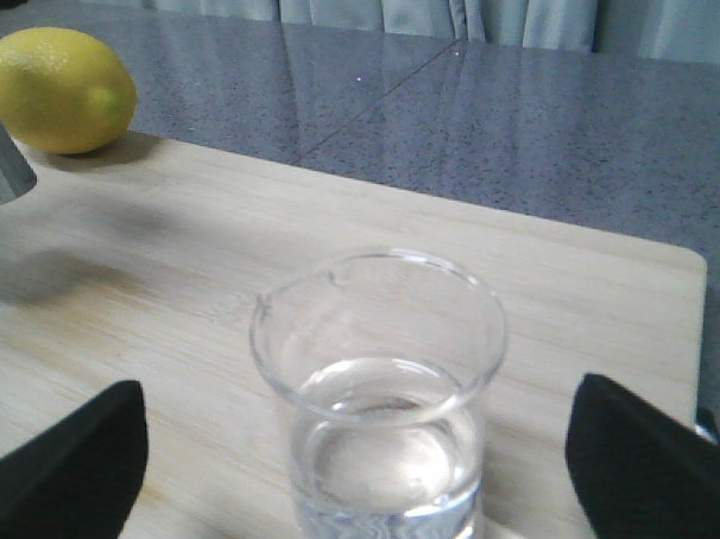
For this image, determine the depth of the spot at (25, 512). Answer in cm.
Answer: ~7.7 cm.
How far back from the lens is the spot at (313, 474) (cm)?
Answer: ~15.1 cm.
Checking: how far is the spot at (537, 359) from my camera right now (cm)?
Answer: ~18.2 cm.
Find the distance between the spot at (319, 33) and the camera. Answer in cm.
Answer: ~58.8 cm.
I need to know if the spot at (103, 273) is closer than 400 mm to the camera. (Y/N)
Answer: Y.
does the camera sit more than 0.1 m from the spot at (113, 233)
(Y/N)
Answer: Y.
